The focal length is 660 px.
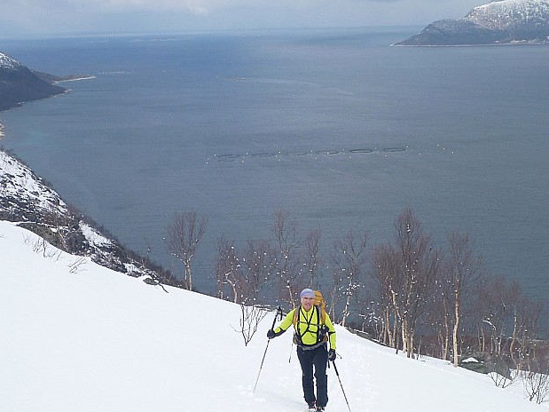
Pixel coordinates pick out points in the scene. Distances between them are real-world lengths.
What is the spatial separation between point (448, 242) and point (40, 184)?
111ft

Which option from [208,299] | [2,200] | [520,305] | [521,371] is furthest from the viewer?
[2,200]

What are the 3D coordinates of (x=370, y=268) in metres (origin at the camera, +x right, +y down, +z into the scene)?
(6.11, 3.98, 41.81)

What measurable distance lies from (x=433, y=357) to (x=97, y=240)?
22964mm

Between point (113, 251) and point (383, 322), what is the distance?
1745cm

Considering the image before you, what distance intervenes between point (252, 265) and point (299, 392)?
26.6m

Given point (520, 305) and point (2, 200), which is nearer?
point (520, 305)

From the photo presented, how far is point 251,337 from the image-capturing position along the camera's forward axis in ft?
46.8

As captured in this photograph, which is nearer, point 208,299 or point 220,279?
point 208,299

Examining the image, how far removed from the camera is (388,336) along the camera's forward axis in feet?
104

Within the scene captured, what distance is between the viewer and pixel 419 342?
109 ft

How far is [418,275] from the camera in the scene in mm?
31062

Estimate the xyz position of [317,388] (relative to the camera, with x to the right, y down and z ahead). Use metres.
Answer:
(0.61, 2.58, 9.37)

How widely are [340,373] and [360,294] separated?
2712 centimetres

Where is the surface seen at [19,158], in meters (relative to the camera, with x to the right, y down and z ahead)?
(-29.93, -5.61, 80.63)

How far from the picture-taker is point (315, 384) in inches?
398

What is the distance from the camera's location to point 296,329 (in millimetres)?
9449

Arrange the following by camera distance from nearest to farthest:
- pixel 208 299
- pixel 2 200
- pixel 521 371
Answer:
pixel 208 299
pixel 521 371
pixel 2 200

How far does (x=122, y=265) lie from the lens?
124ft

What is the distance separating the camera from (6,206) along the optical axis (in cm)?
4349

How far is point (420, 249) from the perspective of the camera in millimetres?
31539

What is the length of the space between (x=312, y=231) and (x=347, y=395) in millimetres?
36904
